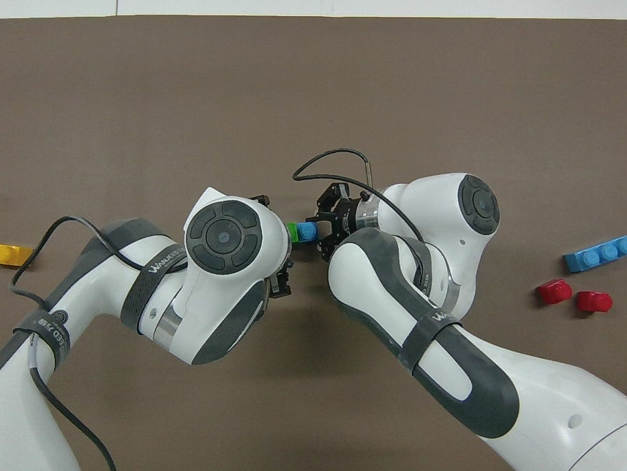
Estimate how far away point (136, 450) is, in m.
0.81
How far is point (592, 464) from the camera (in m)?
0.36
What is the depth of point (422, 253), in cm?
54.2
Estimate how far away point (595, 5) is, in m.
0.91
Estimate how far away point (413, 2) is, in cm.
91.1
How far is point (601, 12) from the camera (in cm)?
90.6
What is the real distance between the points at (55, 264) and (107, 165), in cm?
18.7
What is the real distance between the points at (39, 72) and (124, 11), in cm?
18.5
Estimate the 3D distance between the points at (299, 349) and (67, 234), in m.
0.44
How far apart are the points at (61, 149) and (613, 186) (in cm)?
96.5
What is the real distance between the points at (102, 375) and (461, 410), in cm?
63.1
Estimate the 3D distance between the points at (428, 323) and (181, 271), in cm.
24.3
